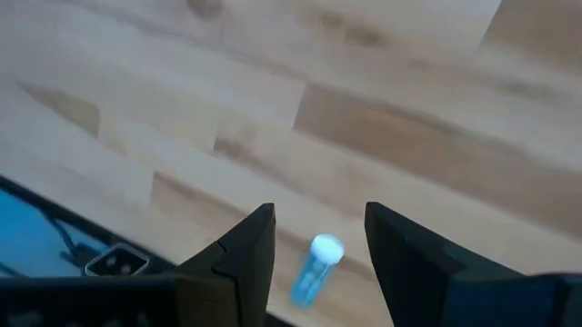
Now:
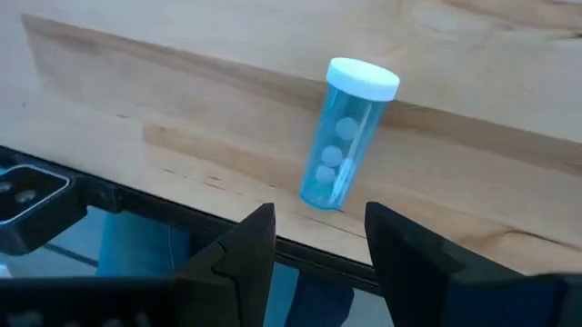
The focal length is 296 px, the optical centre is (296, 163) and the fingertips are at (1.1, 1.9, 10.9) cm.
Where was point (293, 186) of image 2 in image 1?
[286, 288]
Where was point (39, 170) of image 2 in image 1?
[131, 252]
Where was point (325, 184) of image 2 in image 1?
[303, 293]
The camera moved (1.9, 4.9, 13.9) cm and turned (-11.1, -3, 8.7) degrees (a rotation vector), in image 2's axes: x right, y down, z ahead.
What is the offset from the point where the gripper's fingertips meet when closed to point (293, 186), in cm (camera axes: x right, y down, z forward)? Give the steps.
Match in image 1: (286, 288)
Lens distortion: small
Without the rotation = (286, 288) rotated by (11.1, 3, -8.7) degrees = (315, 224)
Parallax in y = 224 - 186 = 38 px
Pixels from centre = 224 - 163 = 61 px
Depth = (focal length · move down - pixels from centre · move ahead) / parallax = (296 · 4.9 - 61 · 13.9) / 38 = (1450.4 - 847.9) / 38 = 602.5 / 38 = 15.9 cm
Right of the camera = (x - centre x) · depth / focal length = (293 - 296) · 15.9 / 296 = -0.2 cm
Down from the camera = (y - centre y) · depth / focal length = (186 - 163) · 15.9 / 296 = 1.2 cm
From the fingertips = (right, down, depth) - fingertips = (-0.2, 1.2, 15.9) - (1.1, 1.9, 10.9) = (-1.3, -0.7, 5.0) cm
Between the fingers? no
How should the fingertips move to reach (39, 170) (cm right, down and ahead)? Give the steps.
Match in image 1: (131, 252)
Lens distortion: small
Without the rotation = (131, 252) rotated by (11.1, 3, -8.7) degrees = (167, 212)
Parallax in x = 167 - 39 = 128 px
Pixels from centre = 167 - 296 = -129 px
Depth = (focal length · move right - pixels from centre · move ahead) / parallax = (296 · 1.9 - (-129) · 13.9) / 128 = (562.4 - (-1793.1)) / 128 = 2355.5 / 128 = 18.4 cm
Right of the camera ≈ -16.3 cm
Down from the camera ≈ 0.4 cm
From the fingertips = (right, down, depth) - fingertips = (-16.3, 0.4, 18.4) - (1.1, 1.9, 10.9) = (-17.4, -1.5, 7.5) cm
Between the fingers? no
